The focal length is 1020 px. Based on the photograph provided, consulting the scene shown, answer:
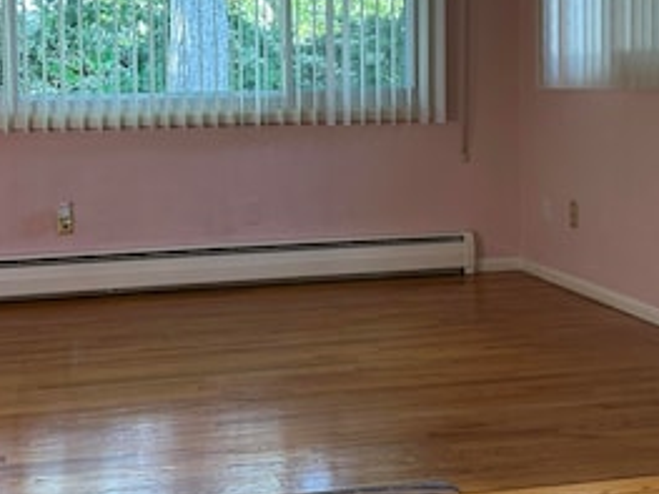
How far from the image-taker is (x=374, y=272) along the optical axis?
4815 millimetres

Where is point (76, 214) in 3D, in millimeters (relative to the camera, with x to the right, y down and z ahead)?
(-1124, -151, 4568)

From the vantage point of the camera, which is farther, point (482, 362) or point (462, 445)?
point (482, 362)

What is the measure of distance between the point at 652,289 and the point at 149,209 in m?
2.19

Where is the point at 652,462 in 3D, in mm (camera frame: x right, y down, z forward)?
(798, 524, 2594)

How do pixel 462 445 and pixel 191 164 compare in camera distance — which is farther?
pixel 191 164

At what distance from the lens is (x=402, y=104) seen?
4.78 meters

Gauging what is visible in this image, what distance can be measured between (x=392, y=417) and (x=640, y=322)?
1482mm

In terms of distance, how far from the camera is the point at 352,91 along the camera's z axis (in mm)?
4693

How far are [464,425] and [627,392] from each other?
0.59m

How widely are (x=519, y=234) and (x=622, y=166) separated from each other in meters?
1.03

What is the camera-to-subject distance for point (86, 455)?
8.87 feet

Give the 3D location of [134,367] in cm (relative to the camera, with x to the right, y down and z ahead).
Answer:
(-65, 39, 350)

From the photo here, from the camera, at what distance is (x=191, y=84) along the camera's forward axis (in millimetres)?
4513

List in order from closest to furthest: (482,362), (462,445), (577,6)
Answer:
(462,445) → (482,362) → (577,6)

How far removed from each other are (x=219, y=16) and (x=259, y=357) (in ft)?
5.51

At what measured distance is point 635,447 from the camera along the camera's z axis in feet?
8.85

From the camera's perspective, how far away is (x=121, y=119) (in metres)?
4.46

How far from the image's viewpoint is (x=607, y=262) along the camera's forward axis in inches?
169

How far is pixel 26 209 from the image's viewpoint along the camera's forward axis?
4.52 metres

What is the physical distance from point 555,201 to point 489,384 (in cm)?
167

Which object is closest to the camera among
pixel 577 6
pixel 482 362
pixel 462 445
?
pixel 462 445
